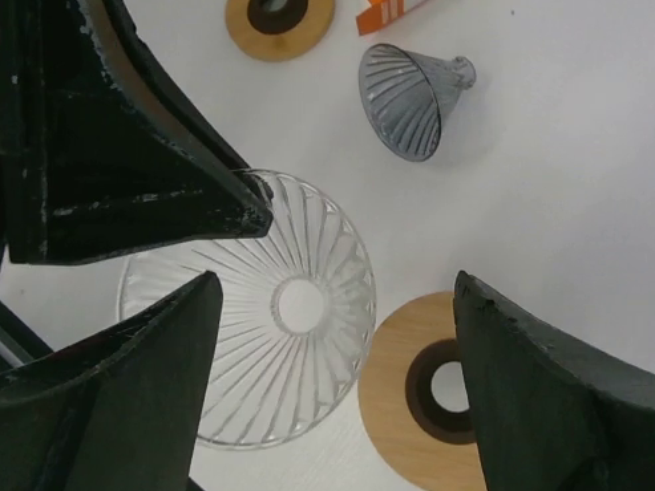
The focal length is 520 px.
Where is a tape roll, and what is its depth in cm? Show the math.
Pixel: (280, 4)
Edges: (226, 9), (334, 9)
Size in the image = 334 − 226 = 108 px
Real size ≈ 12.0 cm
Distance from the camera = focal length × real size ÷ size in the image = 520 × 12.0 ÷ 108 = 57.8 cm
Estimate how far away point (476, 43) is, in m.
0.508
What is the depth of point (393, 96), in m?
0.509
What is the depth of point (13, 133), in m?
0.124
